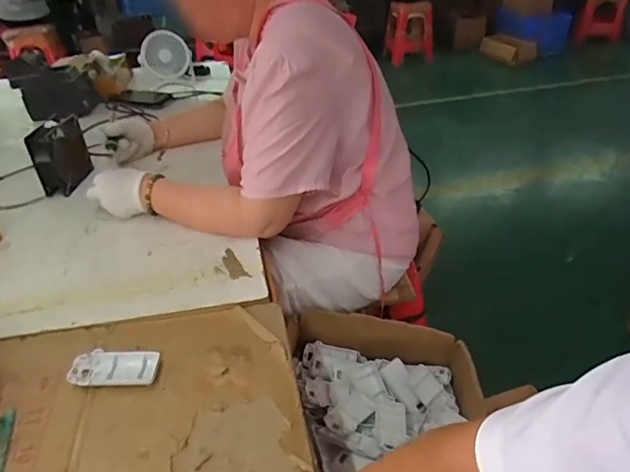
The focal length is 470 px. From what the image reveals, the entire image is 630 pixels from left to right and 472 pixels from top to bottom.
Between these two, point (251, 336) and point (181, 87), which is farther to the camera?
point (181, 87)

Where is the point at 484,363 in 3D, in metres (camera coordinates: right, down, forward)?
(0.570, 0.430, 1.580)

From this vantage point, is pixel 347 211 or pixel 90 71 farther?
pixel 90 71

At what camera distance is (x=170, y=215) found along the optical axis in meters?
0.76

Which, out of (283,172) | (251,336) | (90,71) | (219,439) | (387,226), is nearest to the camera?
(219,439)

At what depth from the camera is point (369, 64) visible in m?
0.74

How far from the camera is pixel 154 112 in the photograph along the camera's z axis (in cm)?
113.7

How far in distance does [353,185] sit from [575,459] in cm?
53.3

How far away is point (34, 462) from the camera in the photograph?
18.17 inches

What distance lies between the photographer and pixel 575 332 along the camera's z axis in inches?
61.31

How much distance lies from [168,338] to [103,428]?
0.12 meters

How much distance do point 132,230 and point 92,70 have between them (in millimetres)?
702

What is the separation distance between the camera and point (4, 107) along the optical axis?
1176mm

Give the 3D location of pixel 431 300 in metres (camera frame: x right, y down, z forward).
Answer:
(0.409, 0.228, 1.644)

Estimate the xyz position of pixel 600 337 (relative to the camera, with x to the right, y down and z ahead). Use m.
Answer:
(0.927, 0.329, 1.522)

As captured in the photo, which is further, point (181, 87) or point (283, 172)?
point (181, 87)

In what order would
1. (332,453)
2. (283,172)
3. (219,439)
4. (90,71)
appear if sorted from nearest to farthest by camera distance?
1. (219,439)
2. (332,453)
3. (283,172)
4. (90,71)

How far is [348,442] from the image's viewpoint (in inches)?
25.78

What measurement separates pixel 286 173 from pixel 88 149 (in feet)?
1.46

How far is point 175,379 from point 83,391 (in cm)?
10.0

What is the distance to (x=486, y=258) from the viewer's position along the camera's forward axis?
172.2cm

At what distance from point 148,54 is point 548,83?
7.202ft

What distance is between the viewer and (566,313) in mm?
1590
